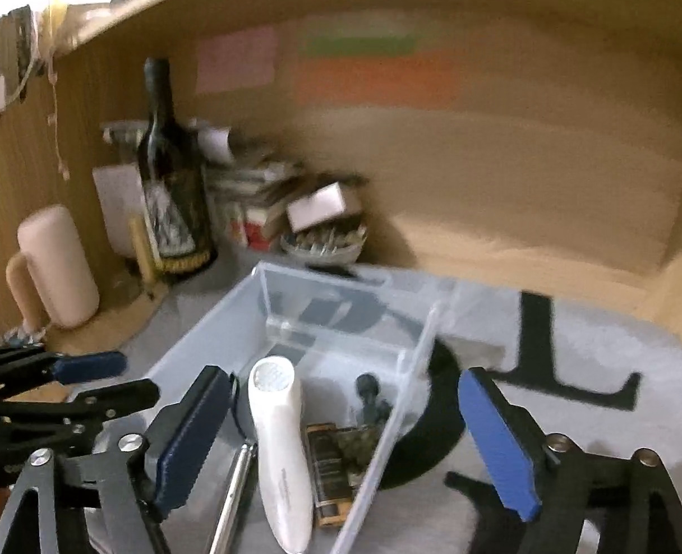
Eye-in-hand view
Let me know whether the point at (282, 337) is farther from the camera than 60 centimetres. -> No
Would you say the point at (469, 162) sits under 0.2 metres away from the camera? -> No
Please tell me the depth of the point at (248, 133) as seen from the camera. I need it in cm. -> 47.2 centimetres
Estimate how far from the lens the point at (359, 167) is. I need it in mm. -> 439 millimetres
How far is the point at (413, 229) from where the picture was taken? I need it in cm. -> 45.2 centimetres
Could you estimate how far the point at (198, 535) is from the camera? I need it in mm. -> 166 millimetres
